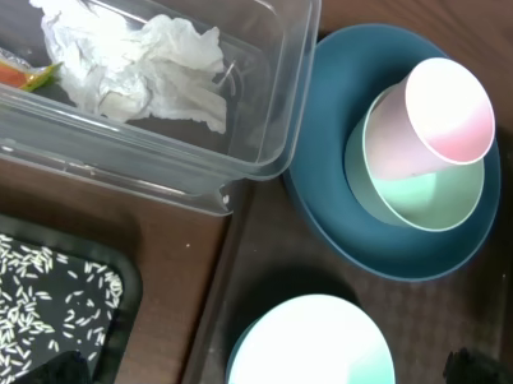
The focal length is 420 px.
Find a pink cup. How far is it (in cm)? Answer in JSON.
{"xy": [431, 126], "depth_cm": 30.7}
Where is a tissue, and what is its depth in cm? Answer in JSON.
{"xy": [137, 73], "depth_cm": 26.6}
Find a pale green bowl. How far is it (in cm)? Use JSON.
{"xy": [429, 203], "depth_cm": 34.7}
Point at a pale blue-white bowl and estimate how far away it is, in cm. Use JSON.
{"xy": [309, 378], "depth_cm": 30.8}
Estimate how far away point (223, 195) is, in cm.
30.8
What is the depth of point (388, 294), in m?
0.351
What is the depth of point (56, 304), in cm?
25.8
